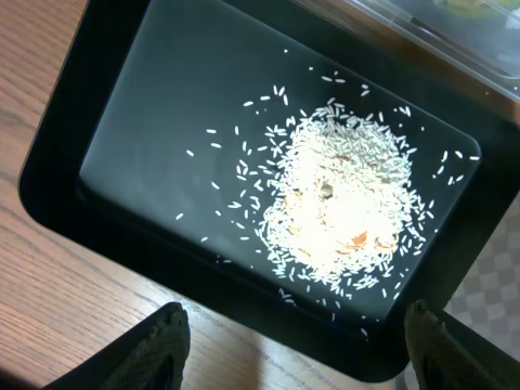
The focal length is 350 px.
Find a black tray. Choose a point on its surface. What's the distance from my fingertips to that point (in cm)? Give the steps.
Where the fingertips would meet: at (290, 320), depth ≈ 9.5 cm
Black tray: at (112, 178), depth ≈ 25.1 cm
Ahead = object depth − fingertip depth = 25.1 − 9.5 = 15.6 cm
Right of the fingertips ≈ -12.9 cm
Down from the fingertips ≈ -4.6 cm
Total distance = √(ahead² + right² + down²) = √(15.6² + (-12.9)² + (-4.6)²) = 20.8 cm
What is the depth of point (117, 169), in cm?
25.0
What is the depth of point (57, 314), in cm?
27.2
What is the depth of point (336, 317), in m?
0.264
